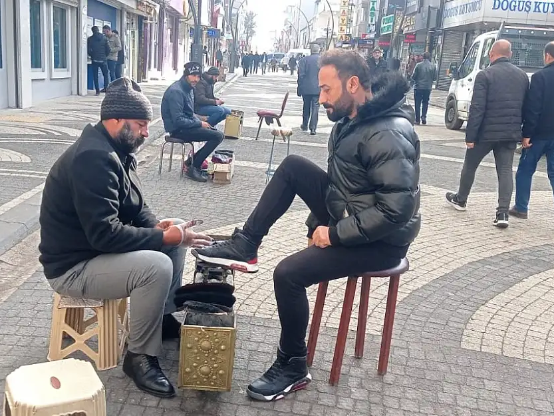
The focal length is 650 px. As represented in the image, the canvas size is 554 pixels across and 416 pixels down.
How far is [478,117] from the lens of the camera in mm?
6973

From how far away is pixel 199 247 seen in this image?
3.47m

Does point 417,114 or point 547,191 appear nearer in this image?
point 547,191

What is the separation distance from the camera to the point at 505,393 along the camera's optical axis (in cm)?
344

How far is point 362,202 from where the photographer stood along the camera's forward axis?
3152 mm

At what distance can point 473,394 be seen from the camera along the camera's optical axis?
340cm

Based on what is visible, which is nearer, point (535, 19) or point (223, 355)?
point (223, 355)

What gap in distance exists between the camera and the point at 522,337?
13.7ft

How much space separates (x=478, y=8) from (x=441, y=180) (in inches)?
879

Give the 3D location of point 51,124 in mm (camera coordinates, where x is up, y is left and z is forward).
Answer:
(1606, 4318, 12202)

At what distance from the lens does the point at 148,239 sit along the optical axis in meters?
3.09

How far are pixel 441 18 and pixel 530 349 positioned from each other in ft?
115

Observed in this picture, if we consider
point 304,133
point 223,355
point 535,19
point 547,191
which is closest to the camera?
point 223,355

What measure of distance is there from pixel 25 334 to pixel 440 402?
7.58 feet

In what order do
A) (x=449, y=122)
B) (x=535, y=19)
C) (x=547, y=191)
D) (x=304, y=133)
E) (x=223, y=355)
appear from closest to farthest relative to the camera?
1. (x=223, y=355)
2. (x=547, y=191)
3. (x=304, y=133)
4. (x=449, y=122)
5. (x=535, y=19)

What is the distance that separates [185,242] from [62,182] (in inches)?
26.6

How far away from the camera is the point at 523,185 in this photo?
7.32m

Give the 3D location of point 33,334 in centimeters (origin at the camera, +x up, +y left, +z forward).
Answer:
(-73, 140, 367)

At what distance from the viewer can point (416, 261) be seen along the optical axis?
222 inches

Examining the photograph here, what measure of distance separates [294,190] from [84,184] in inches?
45.4

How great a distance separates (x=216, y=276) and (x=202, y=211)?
10.5 ft

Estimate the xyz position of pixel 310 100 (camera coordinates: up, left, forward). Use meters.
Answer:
(2.33, -0.72, 14.12)
